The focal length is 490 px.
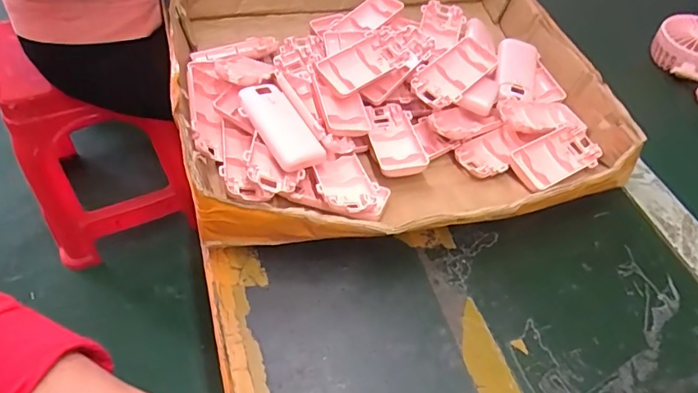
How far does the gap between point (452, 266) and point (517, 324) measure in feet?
0.224

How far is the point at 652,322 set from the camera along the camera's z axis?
1.300 feet

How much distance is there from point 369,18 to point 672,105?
0.375 meters

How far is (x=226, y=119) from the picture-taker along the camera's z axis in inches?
17.83

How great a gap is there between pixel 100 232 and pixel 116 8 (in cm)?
54.8

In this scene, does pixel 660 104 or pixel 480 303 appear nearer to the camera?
pixel 480 303

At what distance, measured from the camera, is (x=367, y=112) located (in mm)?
492

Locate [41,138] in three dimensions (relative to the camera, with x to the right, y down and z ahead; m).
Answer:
(-0.582, -0.110, 0.935)

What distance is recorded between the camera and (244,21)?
58.2cm

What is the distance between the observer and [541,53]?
553mm

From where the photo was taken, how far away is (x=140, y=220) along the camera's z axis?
1125 mm

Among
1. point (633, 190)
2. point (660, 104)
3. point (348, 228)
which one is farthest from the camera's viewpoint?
point (660, 104)

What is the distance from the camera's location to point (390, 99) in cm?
49.5

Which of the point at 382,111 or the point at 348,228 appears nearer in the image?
the point at 348,228

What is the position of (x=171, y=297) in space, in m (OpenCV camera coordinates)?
(-0.406, 0.230, 1.127)

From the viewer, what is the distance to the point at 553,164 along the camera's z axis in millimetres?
462

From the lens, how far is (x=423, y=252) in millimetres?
428

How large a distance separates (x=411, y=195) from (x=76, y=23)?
0.595 metres

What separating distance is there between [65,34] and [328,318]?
25.05 inches

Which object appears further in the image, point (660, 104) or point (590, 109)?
point (660, 104)

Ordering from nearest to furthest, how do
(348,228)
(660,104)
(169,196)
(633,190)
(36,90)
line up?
(348,228), (633,190), (660,104), (36,90), (169,196)

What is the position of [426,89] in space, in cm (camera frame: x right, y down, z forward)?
(7.6, -10.5, 48.4)

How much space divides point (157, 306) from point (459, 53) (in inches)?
36.71
